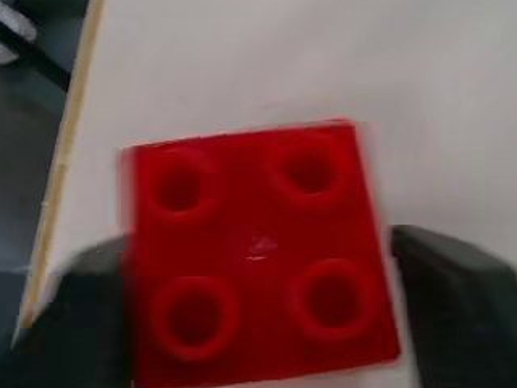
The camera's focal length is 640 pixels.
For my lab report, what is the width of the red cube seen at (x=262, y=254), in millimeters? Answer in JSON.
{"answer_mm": 36}
